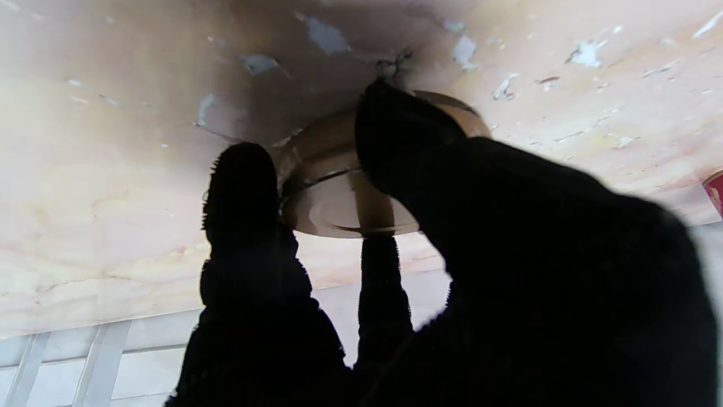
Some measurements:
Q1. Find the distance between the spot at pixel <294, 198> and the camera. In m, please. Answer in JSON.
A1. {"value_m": 0.106}

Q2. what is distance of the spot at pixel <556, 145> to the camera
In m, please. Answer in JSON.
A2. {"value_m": 0.143}

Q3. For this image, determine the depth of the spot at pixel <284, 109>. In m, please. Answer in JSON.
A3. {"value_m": 0.095}

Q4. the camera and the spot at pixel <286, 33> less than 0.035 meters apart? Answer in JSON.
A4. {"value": false}

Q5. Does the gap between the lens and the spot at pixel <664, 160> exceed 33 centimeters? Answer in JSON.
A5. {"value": false}

